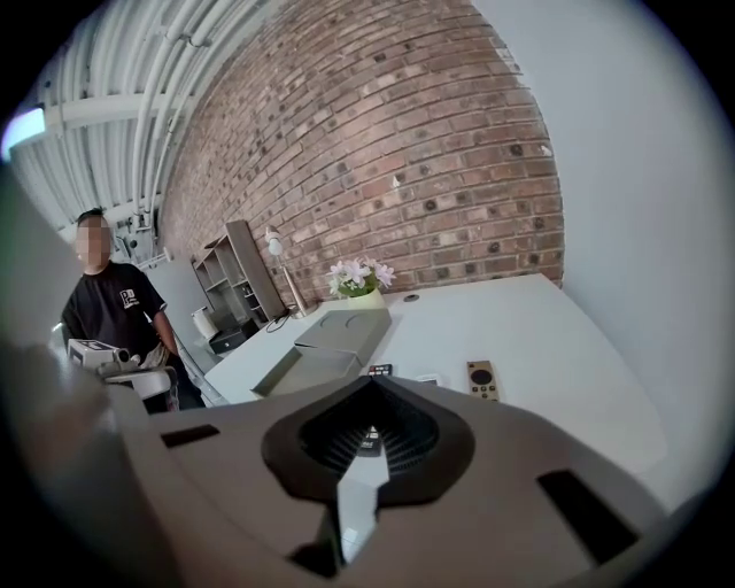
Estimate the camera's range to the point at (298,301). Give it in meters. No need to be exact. 0.80 meters.
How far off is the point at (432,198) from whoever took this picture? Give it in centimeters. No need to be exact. 51 centimeters.
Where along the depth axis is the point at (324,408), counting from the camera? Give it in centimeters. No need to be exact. 7 centimeters.
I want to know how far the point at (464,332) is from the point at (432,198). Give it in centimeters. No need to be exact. 42 centimeters.
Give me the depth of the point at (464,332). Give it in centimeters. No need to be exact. 38 centimeters.
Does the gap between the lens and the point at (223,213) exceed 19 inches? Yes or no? Yes.
